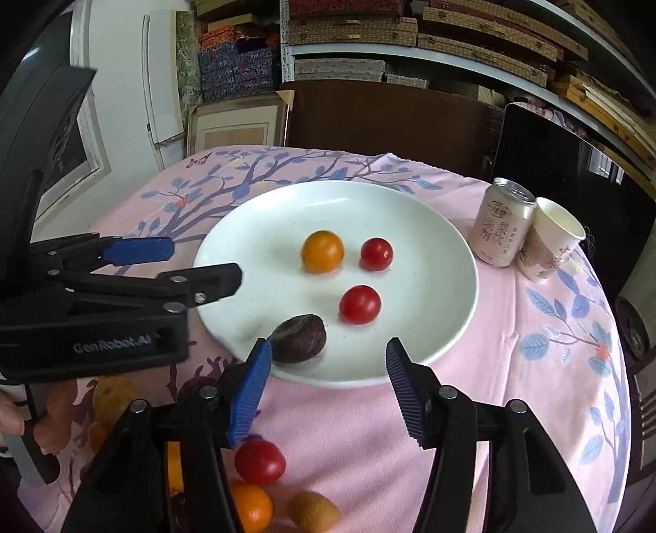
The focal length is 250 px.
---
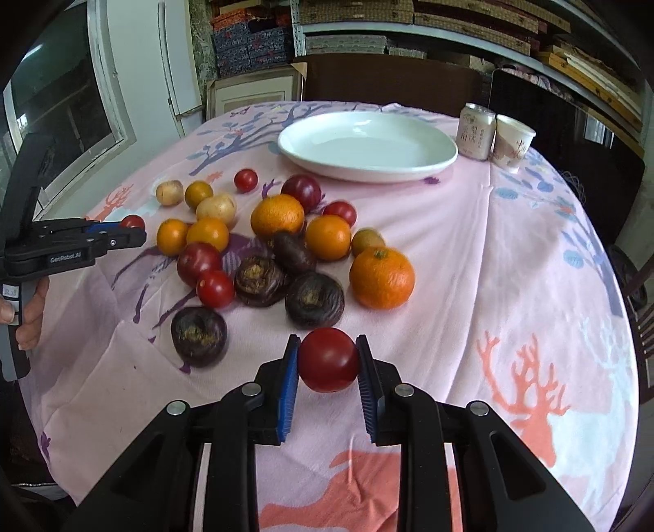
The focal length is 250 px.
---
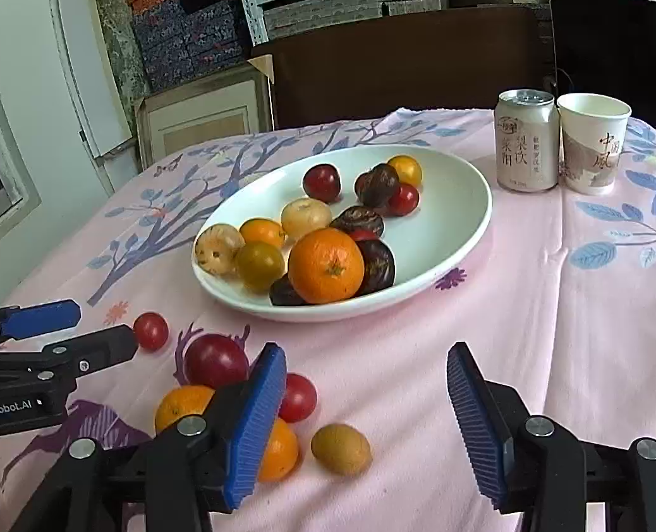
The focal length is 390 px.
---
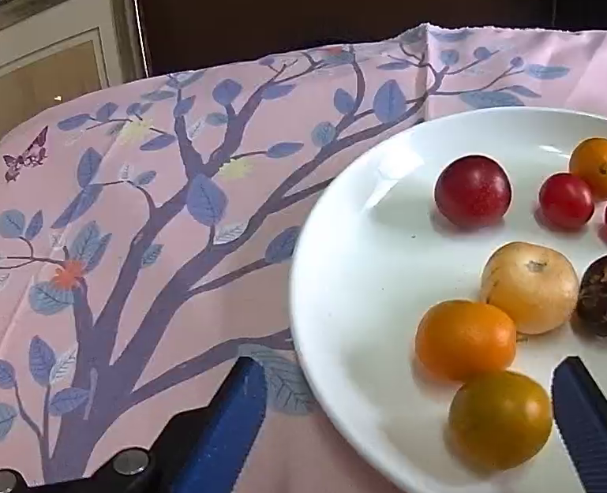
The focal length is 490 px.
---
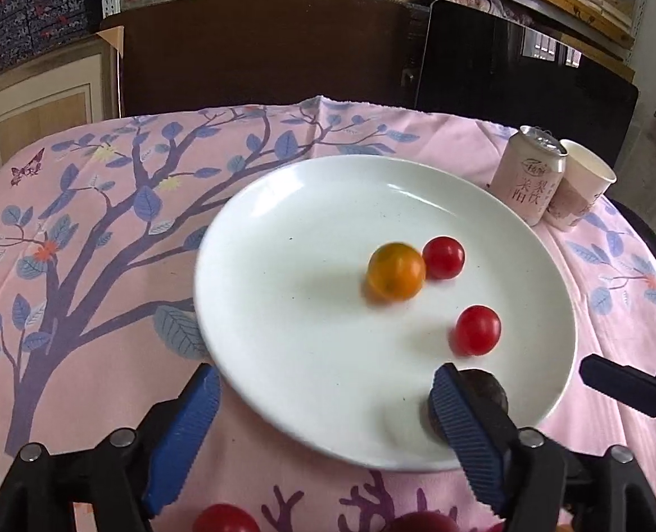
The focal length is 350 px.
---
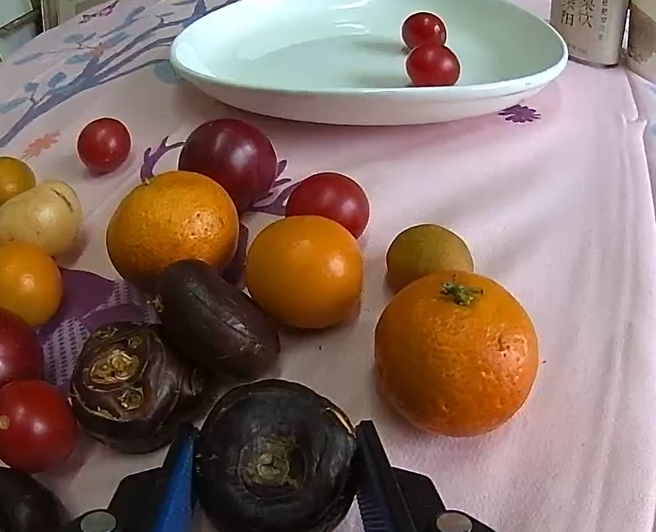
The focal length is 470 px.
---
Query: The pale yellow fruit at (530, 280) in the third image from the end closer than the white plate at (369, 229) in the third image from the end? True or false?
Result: True
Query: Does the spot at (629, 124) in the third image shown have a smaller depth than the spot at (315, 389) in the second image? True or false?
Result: False
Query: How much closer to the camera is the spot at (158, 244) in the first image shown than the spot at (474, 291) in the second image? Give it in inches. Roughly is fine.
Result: 1 inch
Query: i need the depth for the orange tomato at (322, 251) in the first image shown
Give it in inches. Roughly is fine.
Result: 8 inches
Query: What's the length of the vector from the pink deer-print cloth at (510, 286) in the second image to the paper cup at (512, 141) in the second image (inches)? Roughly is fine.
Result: 11 inches
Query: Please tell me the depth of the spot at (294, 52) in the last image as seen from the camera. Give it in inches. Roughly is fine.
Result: 12 inches
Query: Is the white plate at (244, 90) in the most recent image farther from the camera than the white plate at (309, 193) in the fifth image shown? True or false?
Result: False
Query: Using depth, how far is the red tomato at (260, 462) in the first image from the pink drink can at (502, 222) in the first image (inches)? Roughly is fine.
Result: 11 inches
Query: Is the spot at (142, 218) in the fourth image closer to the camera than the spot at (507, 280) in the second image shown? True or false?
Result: False
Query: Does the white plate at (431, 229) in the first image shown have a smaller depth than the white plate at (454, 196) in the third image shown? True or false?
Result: True
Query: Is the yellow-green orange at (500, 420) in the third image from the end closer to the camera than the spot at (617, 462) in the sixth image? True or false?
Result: False
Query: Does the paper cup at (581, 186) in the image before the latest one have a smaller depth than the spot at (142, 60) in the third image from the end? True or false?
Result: True
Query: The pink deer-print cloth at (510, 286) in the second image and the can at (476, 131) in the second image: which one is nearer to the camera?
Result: The pink deer-print cloth
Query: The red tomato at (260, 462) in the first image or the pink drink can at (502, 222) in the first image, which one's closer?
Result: The red tomato
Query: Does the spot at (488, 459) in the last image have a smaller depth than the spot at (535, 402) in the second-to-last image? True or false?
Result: True
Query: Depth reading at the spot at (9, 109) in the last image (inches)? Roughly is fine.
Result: 13 inches
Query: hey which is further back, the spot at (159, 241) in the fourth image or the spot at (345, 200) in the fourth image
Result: The spot at (159, 241) in the fourth image
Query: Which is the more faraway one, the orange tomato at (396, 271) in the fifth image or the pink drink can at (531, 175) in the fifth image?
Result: The pink drink can
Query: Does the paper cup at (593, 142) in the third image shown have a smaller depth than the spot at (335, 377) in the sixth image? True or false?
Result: False
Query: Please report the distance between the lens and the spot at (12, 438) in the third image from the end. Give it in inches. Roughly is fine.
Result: 8 inches
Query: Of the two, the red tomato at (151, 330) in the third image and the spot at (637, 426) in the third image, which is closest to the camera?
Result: The spot at (637, 426) in the third image
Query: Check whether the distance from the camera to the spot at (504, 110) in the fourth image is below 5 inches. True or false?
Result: False
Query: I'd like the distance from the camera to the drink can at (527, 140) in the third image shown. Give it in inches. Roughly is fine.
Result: 12 inches
